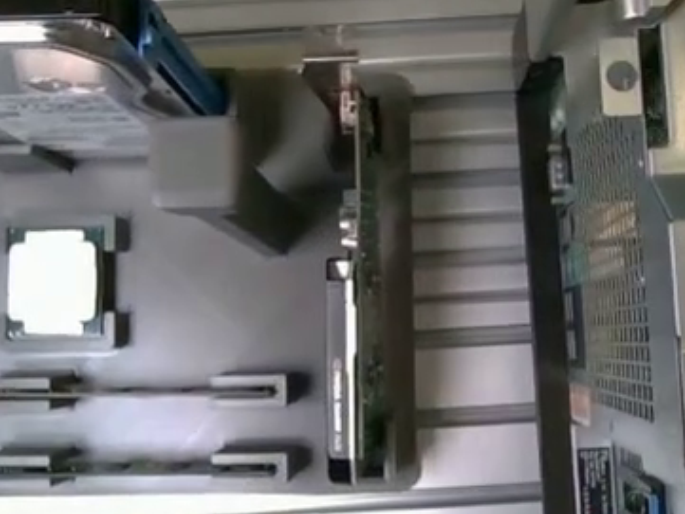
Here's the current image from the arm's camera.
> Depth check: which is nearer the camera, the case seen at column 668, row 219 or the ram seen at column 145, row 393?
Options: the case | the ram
the case
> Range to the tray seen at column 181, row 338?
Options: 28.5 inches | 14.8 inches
14.8 inches
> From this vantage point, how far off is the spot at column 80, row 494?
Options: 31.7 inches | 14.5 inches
14.5 inches
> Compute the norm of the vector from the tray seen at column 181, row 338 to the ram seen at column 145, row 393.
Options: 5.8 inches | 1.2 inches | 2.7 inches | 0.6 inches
1.2 inches
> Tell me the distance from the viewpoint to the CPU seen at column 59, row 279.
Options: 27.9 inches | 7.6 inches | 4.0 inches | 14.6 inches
14.6 inches
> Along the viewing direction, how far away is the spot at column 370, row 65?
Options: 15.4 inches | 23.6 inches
15.4 inches
